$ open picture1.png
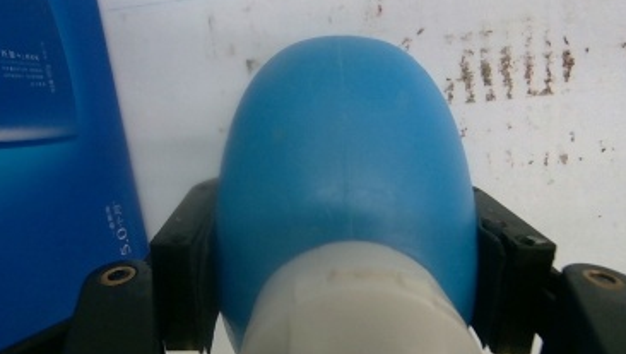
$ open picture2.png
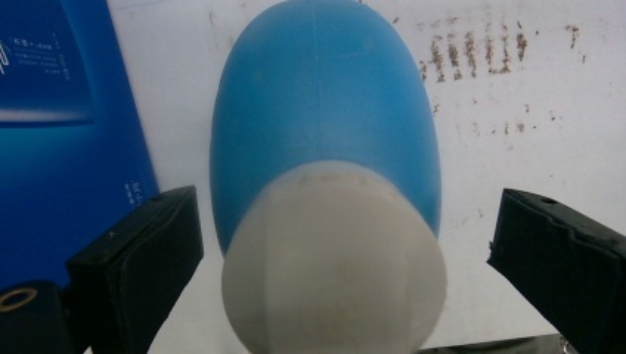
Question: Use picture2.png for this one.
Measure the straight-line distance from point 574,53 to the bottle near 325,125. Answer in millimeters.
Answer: Roughly 241 mm

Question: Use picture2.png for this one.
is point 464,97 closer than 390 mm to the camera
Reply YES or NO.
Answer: YES

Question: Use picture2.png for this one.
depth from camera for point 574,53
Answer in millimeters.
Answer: Roughly 212 mm

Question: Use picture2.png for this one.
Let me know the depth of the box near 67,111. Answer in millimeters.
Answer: Roughly 158 mm

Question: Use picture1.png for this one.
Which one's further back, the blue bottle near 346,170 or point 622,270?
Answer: Point 622,270

